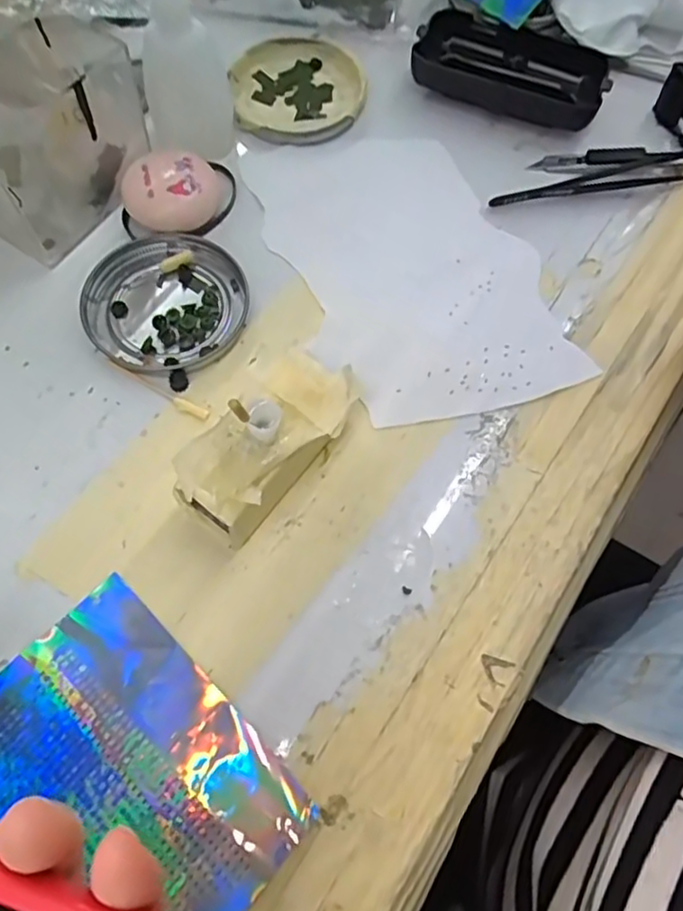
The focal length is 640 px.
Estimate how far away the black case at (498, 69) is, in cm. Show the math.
Endpoints: (414, 43), (602, 101)
Real span ≈ 11.6 cm
Apparent span = √((602 − 414)² + (101 − 43)²) = 197 px
Depth = focal length × real span ÷ apparent span = 640 × 11.6 ÷ 197 = 37.7 cm
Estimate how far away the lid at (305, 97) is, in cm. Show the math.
Endpoints: (230, 90), (366, 90)
Real span ≈ 8.1 cm
Apparent span = 366 − 230 = 136 px
Depth = focal length × real span ÷ apparent span = 640 × 8.1 ÷ 136 = 38.1 cm
